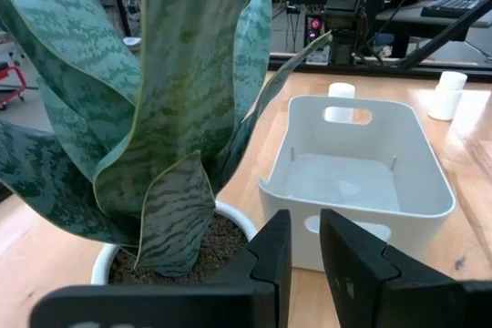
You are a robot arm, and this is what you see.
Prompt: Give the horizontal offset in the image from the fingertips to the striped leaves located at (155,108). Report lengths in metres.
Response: The horizontal offset in the image from the tool tip to the striped leaves located at (155,108) is 0.040 m left.

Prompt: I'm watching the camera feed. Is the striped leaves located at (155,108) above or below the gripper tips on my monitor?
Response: In the picture, the striped leaves located at (155,108) is above the gripper tips.

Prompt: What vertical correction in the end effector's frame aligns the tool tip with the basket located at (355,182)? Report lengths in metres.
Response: The gripper's vertical error to the basket located at (355,182), expressed in its own frame, is 0.077 m down.

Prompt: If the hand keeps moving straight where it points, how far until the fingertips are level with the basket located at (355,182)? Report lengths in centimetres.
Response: Measured along the approach axis, the fingertips are short of the basket located at (355,182) by 21.6 cm.

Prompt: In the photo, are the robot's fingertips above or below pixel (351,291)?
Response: In the photo, the robot's fingertips are above pixel (351,291).

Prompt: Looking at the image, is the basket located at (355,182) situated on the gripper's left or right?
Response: For alignment with the basket located at (355,182), the direction of travel is right.

